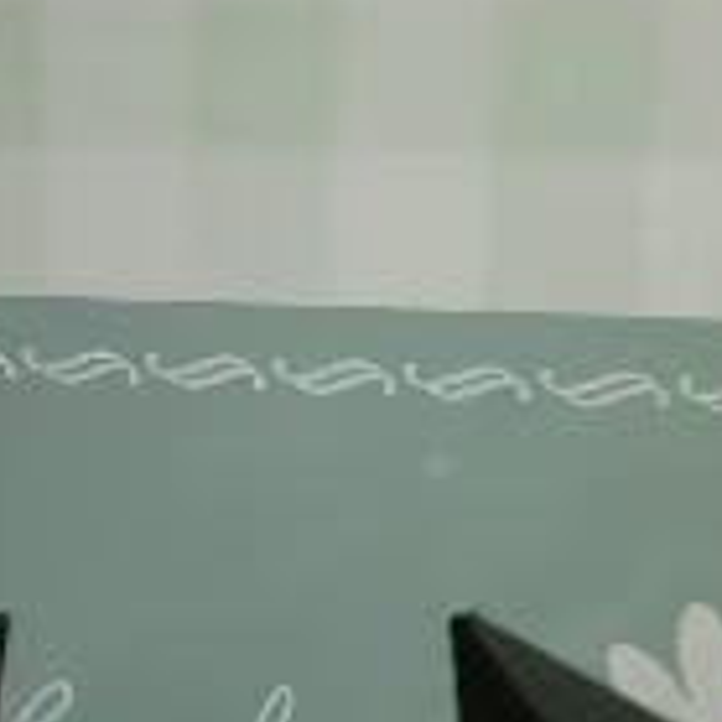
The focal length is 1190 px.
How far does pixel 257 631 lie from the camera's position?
1.101 ft

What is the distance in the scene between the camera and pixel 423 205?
1.071ft

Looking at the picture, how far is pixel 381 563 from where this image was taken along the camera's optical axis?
0.336 metres

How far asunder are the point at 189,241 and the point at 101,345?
39 millimetres

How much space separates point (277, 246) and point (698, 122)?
11.3 centimetres

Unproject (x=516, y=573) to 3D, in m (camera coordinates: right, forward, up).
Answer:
(0.043, 0.336, -0.059)

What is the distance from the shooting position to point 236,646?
1.102ft

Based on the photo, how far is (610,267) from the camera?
0.327 meters

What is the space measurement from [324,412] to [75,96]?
11.2 cm

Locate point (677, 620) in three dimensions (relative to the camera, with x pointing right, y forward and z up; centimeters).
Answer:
(8.6, 33.5, -7.1)

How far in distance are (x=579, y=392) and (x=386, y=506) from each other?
61mm

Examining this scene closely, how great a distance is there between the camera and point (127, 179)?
32.8cm

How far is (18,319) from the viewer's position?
33.2 cm

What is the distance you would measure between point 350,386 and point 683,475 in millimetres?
92

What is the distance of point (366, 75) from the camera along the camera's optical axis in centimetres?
32.3

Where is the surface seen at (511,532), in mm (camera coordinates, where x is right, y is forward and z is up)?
(41, 335, -48)

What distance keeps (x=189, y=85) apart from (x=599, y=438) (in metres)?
0.147

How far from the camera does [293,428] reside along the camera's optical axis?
33.3 cm
